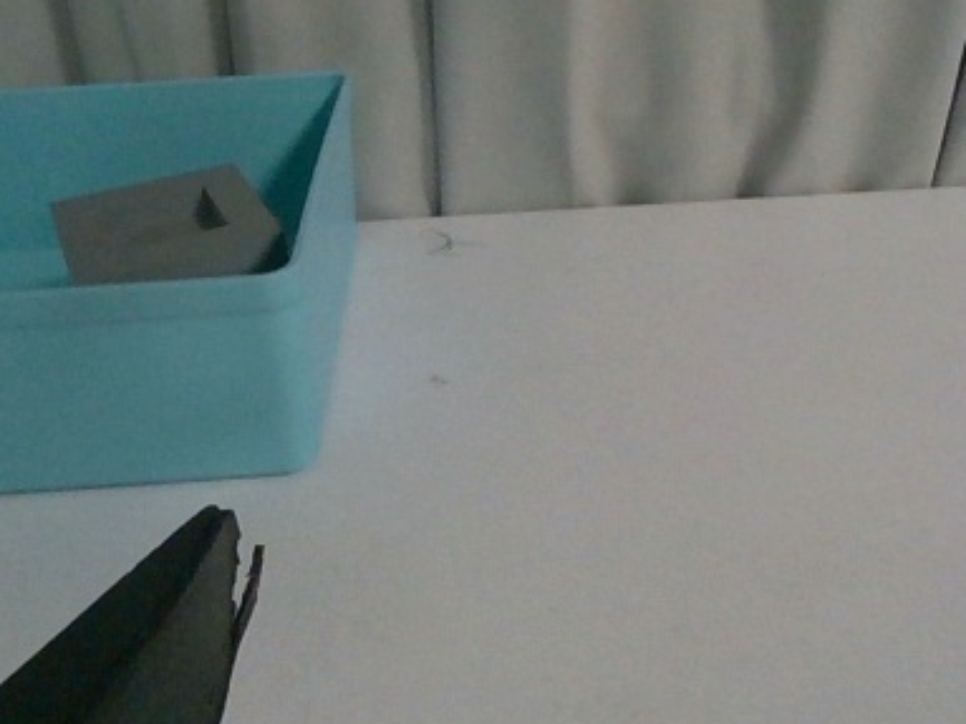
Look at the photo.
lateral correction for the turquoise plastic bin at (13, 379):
Left.
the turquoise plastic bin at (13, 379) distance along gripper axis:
0.240 m.
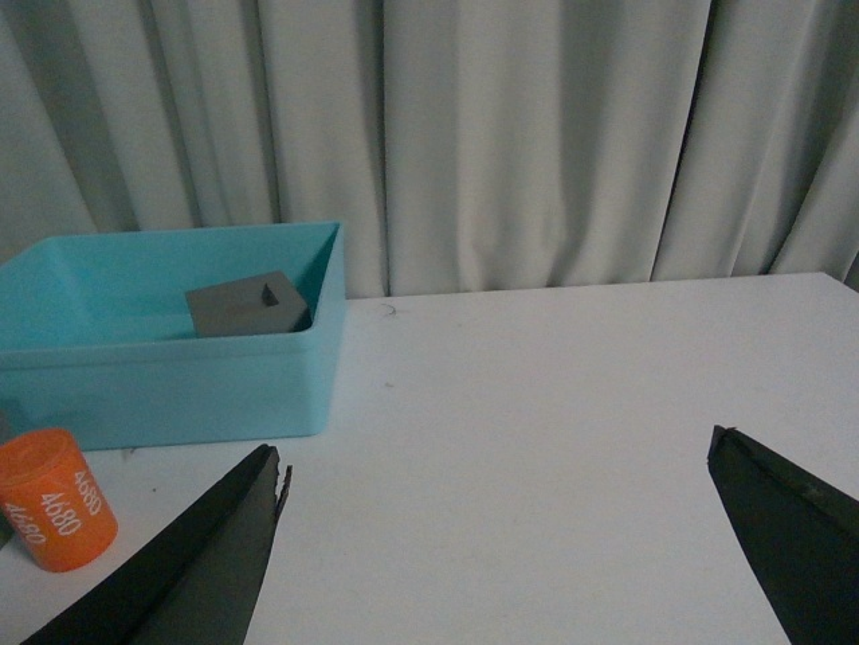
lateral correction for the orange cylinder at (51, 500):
Left.
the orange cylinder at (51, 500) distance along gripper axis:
0.138 m.
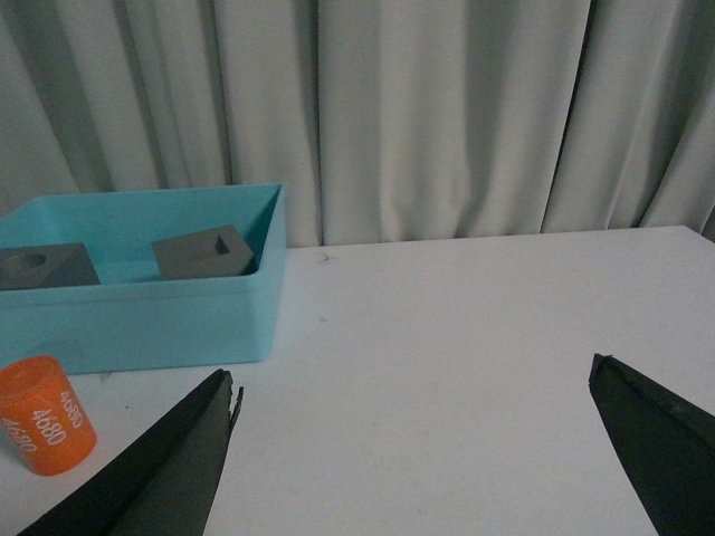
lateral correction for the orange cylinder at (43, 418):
Left.
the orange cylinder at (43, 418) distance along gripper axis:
0.138 m.
